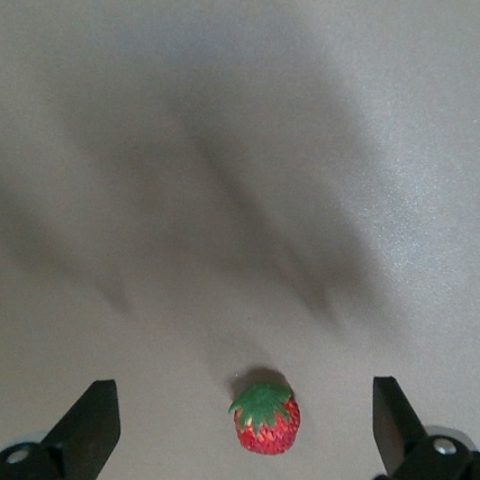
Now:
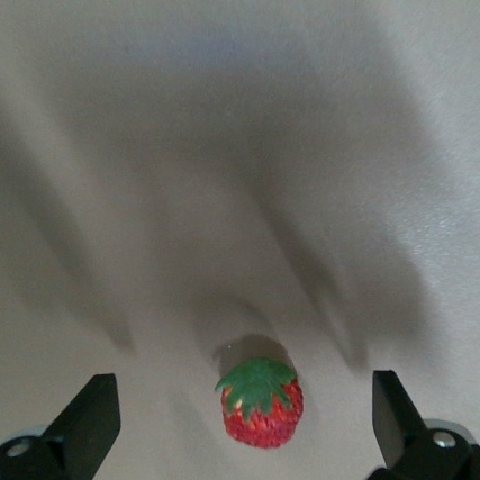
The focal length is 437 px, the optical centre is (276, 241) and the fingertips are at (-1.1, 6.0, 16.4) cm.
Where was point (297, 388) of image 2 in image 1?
[294, 404]
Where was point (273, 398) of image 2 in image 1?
[276, 415]
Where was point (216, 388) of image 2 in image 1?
[229, 410]
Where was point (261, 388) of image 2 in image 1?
[265, 407]
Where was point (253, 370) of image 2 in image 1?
[258, 393]
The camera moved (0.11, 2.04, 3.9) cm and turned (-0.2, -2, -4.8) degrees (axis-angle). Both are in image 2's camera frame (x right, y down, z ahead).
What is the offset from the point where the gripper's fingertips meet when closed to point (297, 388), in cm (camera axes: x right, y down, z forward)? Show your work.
Match in image 1: (294, 404)
Lens distortion: small
Corrected for the turn = (294, 404) rotated by (0.2, 2, 4.8) degrees = (296, 404)
Parallax in y = 404 - 388 = 16 px
Pixels from centre = 404 - 241 = 163 px
Depth = (focal length * move down - pixels from centre * move ahead) / parallax = (437 * 2.04 - 163 * 3.9) / 16 = (891.48 - 635.7) / 16 = 255.78 / 16 = 16.0 cm
Right of the camera = (x - centre x) * depth / focal length = (297 - 276) * 16.0 / 437 = 0.8 cm
Down from the camera = (y - centre y) * depth / focal length = (388 - 241) * 16.0 / 437 = 5.4 cm
From the fingertips = (right, down, depth) - fingertips = (0.8, 5.4, 16.0) - (-1.1, 6.0, 16.4) = (1.9, -0.6, -0.4) cm
If I closed now, would that point be between the fingertips? yes
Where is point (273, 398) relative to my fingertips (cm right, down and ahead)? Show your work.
Match in image 1: (276, 415)
Lens distortion: small
Corrected for the turn = (276, 415) rotated by (0.2, 2, 4.8) degrees = (277, 413)
Parallax in y = 413 - 398 = 15 px
Pixels from centre = 413 - 241 = 172 px
Depth = (focal length * move down - pixels from centre * move ahead) / parallax = (437 * 2.04 - 172 * 3.9) / 15 = (891.48 - 670.8) / 15 = 220.68 / 15 = 14.7 cm
Right of the camera = (x - centre x) * depth / focal length = (273 - 276) * 14.7 / 437 = -0.1 cm
Down from the camera = (y - centre y) * depth / focal length = (398 - 241) * 14.7 / 437 = 5.3 cm
From the fingertips = (right, down, depth) - fingertips = (-0.1, 5.3, 14.7) - (-1.1, 6.0, 16.4) = (1.0, -0.7, -1.7) cm
If I closed now, would that point be between the fingertips? yes
